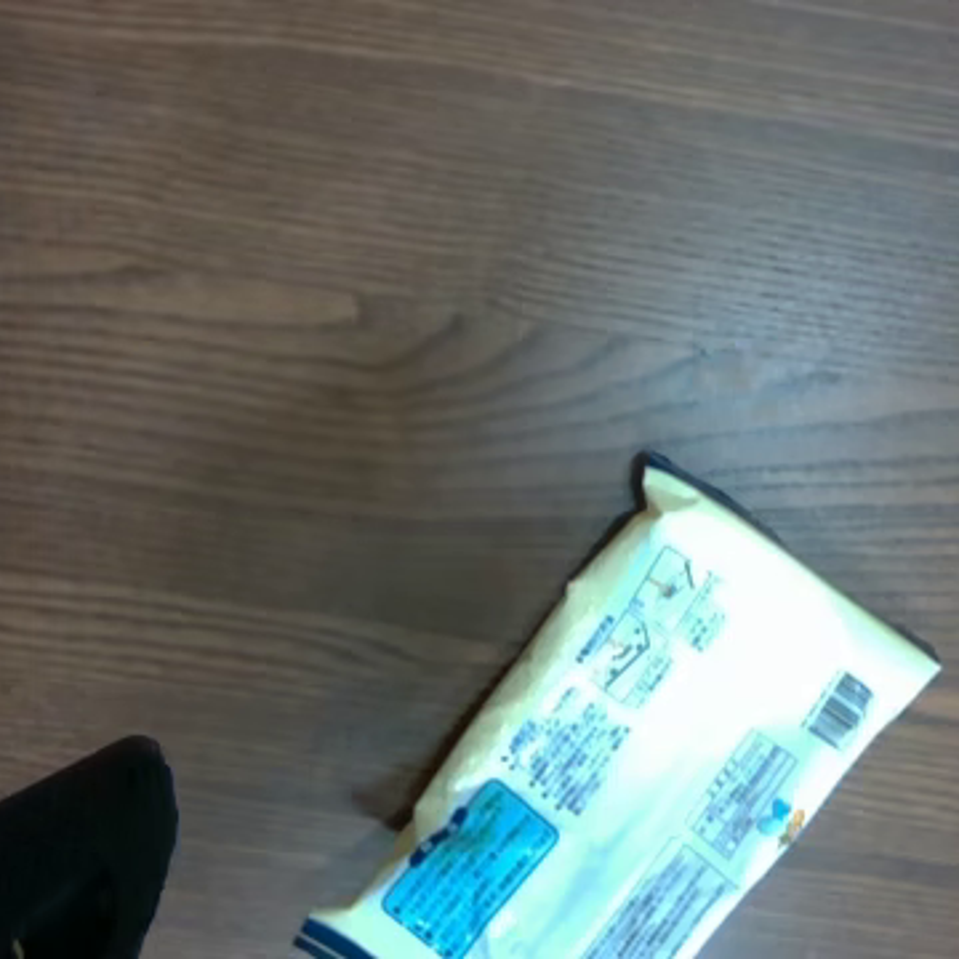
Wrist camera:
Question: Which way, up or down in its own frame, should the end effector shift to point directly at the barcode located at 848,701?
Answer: down

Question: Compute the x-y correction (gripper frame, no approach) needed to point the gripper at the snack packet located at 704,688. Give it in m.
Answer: right by 0.035 meters, down by 0.136 meters

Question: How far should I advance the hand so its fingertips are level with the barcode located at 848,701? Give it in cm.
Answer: 17.2 centimeters

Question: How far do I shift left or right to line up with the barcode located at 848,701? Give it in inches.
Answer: right by 3.4 inches

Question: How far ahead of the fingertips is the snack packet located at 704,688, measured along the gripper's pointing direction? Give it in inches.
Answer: 7.2 inches

